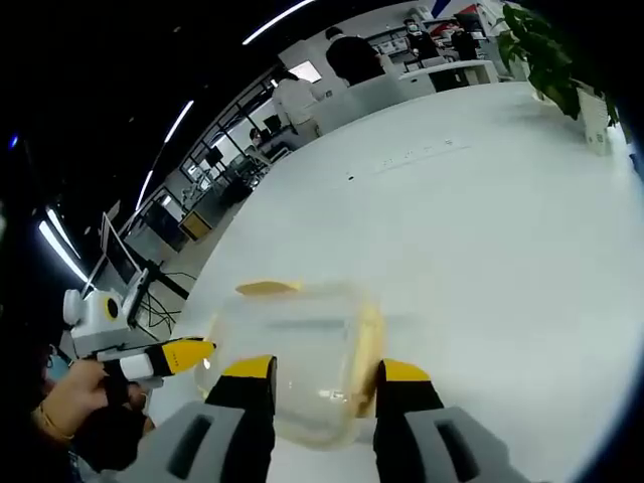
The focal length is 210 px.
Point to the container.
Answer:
(297,352)

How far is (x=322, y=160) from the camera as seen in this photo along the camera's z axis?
600 millimetres

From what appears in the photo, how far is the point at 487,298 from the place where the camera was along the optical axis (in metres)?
0.133

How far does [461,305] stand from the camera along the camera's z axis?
0.476ft

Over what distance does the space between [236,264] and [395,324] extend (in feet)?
1.223

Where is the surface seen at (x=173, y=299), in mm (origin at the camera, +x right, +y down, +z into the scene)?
(-2368, 667, 2699)

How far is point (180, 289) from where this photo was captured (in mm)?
713

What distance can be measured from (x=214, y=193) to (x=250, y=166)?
1023mm

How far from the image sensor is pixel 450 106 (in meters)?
0.435

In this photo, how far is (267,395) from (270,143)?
3813 millimetres

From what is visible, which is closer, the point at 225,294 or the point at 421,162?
the point at 421,162

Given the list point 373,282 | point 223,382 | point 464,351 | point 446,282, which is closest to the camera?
point 223,382

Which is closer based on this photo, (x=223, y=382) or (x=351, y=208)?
(x=223, y=382)

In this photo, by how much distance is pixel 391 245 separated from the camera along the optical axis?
0.765 feet

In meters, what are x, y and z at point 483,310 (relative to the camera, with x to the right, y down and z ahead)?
(0.129, 0.043, 0.130)

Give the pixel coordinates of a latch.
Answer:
(368, 347)

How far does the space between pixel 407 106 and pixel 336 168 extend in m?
0.488

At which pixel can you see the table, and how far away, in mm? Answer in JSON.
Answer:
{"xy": [483, 201], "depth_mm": 190}

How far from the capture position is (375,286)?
0.210 m

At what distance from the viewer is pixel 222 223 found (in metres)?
3.735
